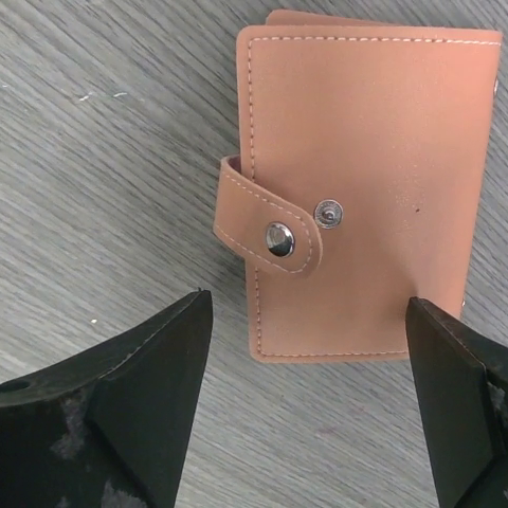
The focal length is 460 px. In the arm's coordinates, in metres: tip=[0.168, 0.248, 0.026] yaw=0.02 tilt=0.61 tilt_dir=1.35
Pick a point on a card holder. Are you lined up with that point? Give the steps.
Card holder: at (360, 180)
Where the gripper would land if lowered straight down: (304, 307)
Offset right in the image ≈ 0.017 m
Offset up in the image ≈ 0.042 m
Image right, in the arm's axes = (cos(yaw), sin(yaw)) = (cos(0.02), sin(0.02)) = (1.000, 0.020)
Image up, in the arm's axes = (-sin(yaw), cos(yaw)) = (-0.020, 1.000)
Move = offset right × image right + offset up × image up = 0.017 × (1.000, 0.020) + 0.042 × (-0.020, 1.000) = (0.016, 0.042) m
New position = tip + move = (0.168, 0.248) + (0.016, 0.042) = (0.184, 0.290) m
Distance to move = √(0.016² + 0.042²) = 0.045 m
Lined up (within 0.02 m)? 0.045 ≥ 0.02, so no
